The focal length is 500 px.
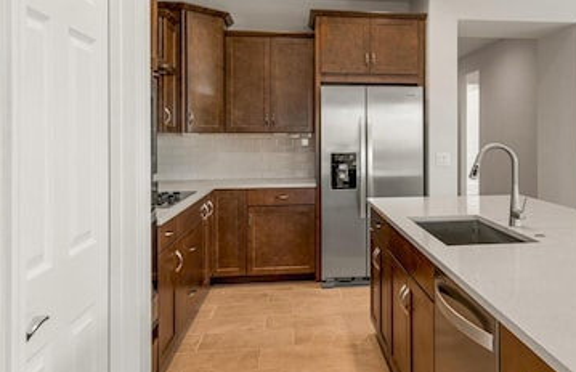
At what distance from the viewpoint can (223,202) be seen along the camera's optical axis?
4.55m

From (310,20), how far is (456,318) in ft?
12.3

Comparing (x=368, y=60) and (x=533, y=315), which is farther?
(x=368, y=60)

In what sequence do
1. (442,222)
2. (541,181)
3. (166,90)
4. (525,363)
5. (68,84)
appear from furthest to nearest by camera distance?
1. (541,181)
2. (166,90)
3. (442,222)
4. (68,84)
5. (525,363)

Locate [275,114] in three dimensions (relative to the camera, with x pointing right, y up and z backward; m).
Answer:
(-0.10, 0.68, -4.77)

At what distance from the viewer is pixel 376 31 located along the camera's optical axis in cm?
434

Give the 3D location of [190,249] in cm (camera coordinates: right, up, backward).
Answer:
(-62, -41, -350)

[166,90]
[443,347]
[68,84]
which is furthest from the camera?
[166,90]

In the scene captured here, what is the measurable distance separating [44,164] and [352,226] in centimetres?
338

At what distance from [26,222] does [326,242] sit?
11.2ft

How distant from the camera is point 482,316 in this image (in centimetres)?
130

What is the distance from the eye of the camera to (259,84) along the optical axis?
4.74 meters

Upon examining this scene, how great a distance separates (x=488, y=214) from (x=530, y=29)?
10.1ft

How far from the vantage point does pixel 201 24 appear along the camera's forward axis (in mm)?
4411

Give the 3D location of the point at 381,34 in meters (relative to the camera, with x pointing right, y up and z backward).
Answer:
(0.84, 1.36, -4.35)

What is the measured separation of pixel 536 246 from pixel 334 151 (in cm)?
273

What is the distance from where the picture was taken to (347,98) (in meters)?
4.34

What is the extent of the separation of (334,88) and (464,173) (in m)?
3.85

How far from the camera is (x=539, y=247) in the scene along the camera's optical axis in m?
1.72

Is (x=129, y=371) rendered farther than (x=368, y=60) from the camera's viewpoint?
No

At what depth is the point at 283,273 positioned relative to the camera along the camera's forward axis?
4644mm

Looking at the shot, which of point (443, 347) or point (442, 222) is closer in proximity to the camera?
point (443, 347)

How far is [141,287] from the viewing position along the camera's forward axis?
171cm
